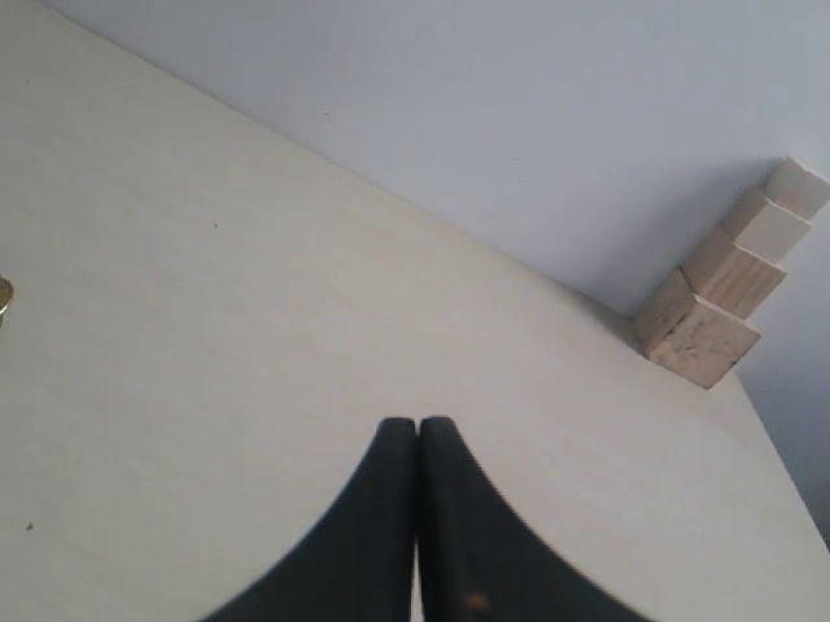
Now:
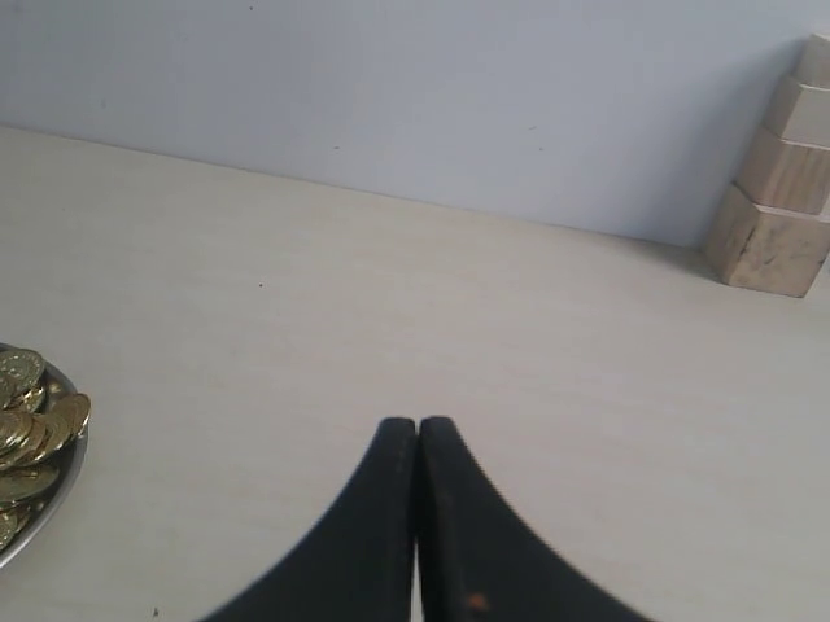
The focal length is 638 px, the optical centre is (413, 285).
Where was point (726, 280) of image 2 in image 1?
[647, 354]
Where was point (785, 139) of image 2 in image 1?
[737, 243]
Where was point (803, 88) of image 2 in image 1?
[767, 203]
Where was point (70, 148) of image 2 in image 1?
[51, 26]
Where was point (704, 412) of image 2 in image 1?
[602, 470]
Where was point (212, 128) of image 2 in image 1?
[206, 55]
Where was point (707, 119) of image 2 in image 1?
[675, 203]
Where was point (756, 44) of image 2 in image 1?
[739, 150]
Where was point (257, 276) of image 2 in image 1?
[215, 217]
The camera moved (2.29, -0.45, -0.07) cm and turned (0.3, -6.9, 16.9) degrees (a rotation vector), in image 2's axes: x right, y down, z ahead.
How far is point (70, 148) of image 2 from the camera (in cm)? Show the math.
Same point in image 1: (51, 26)
Lens distortion: small
Without the rotation = (51, 26) rotated by (-0.3, 6.9, -16.9) degrees = (92, 144)
Disparity in x = 92 - 70 = 22 px
Pixels from centre = 92 - 413 = -321 px
Depth = (focal length · move right - pixels from centre · move ahead) / disparity = (638 · 2.29 - (-321) · (-0.07)) / 22 = (1461.02 - 22.47) / 22 = 1438.55 / 22 = 65.4 cm
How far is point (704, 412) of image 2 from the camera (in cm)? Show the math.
Same point in image 1: (602, 470)
Lens distortion: small
Without the rotation = (602, 470) rotated by (-0.3, 6.9, -16.9) degrees = (738, 405)
Disparity in x = 738 - 704 = 34 px
Pixels from centre = 738 - 413 = 325 px
Depth = (focal length · move right - pixels from centre · move ahead) / disparity = (638 · 2.29 - 325 · (-0.07)) / 34 = (1461.02 - (-22.75)) / 34 = 1483.77 / 34 = 43.6 cm
